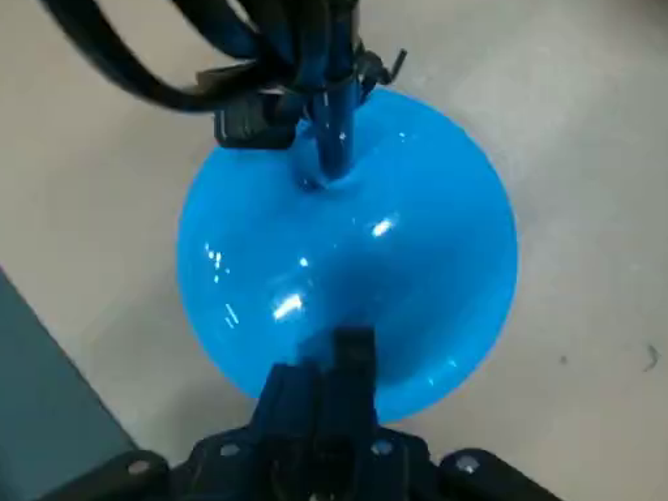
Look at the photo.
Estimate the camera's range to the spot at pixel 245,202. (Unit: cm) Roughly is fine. 20 cm
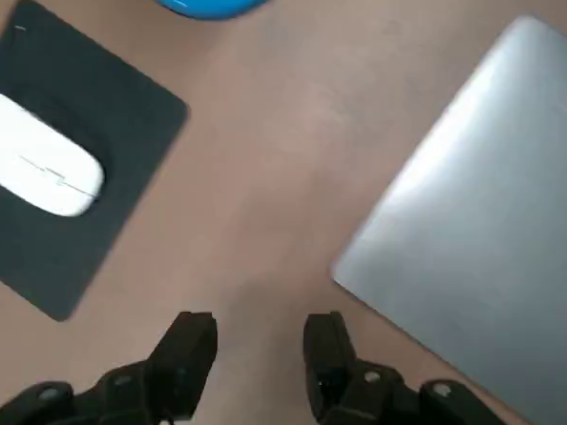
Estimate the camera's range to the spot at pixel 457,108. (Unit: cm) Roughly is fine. 24 cm
